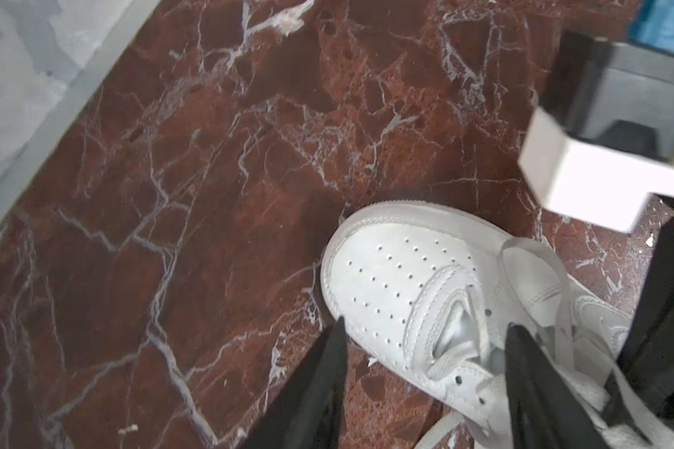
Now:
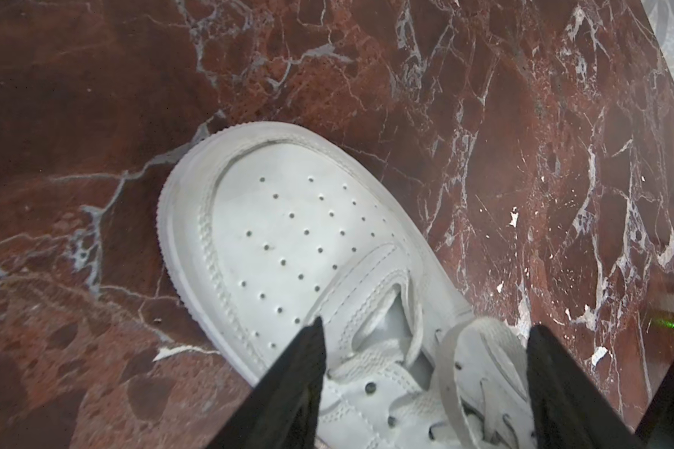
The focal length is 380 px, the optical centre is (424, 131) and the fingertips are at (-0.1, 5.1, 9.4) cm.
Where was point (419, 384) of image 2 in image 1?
[490, 372]
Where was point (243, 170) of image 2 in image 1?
[338, 261]
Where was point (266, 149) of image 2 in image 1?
[347, 240]
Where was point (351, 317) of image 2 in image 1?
[427, 335]
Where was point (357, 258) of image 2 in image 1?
[424, 291]
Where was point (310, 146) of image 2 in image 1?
[375, 222]
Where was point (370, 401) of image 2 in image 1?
[462, 389]
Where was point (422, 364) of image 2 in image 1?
[500, 349]
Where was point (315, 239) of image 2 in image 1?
[392, 289]
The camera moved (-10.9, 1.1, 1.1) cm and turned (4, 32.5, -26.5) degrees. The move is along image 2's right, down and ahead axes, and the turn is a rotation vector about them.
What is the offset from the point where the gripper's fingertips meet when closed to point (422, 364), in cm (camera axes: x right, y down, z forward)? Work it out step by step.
Same point in image 1: (500, 349)
Lens distortion: small
With the camera's turn undone = (500, 349) rotated by (-4, -32.5, 26.5) degrees = (144, 377)
Shift in x = 144 - 422 = -278 px
Pixels from centre = 144 - 424 = -280 px
Depth = (focal length · move right - pixels from centre · move ahead) / shift = (380 · (-10.9) - (-280) · 1.1) / (-278) = (-4142 - (-308)) / (-278) = -3834 / (-278) = 13.8 cm
Right of the camera ≈ -0.1 cm
Down from the camera ≈ 7.9 cm
Offset = (right, down, depth) - fingertips = (-0.1, 7.9, 13.8) - (-0.1, 5.1, 9.4) = (0.0, 2.8, 4.4) cm
Would the fingertips close on that exact spot? no
